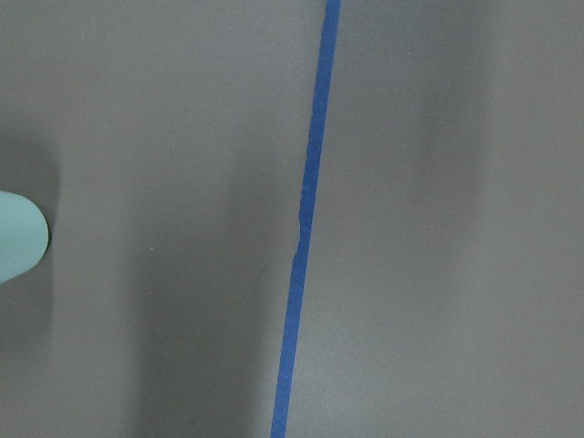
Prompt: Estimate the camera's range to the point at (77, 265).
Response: 11.8 inches

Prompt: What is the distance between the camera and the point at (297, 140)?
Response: 11.2 inches

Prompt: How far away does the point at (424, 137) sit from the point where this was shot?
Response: 11.0 inches

